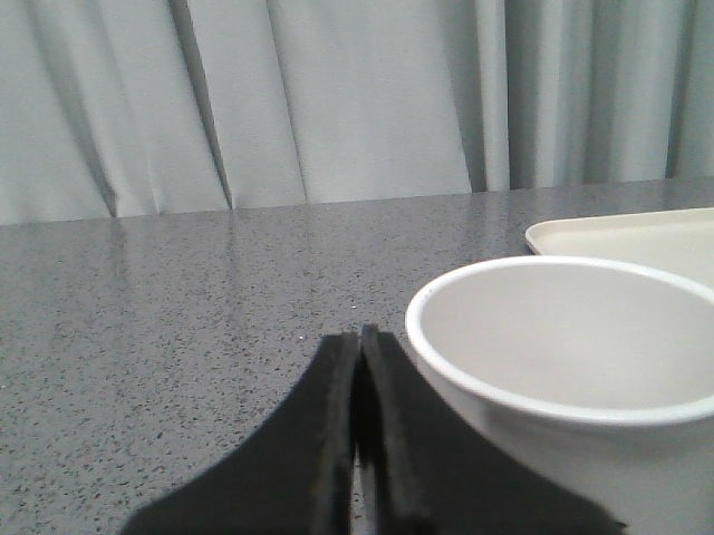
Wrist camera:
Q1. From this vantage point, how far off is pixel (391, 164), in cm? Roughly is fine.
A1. Approx. 59cm.

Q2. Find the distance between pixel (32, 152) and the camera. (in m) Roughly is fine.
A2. Approx. 0.59m.

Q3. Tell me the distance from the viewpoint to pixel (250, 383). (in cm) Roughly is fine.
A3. Approx. 29cm.

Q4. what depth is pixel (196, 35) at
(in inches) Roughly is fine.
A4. Approx. 21in.

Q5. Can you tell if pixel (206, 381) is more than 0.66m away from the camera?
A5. No.

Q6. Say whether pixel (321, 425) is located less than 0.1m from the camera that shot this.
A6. Yes.

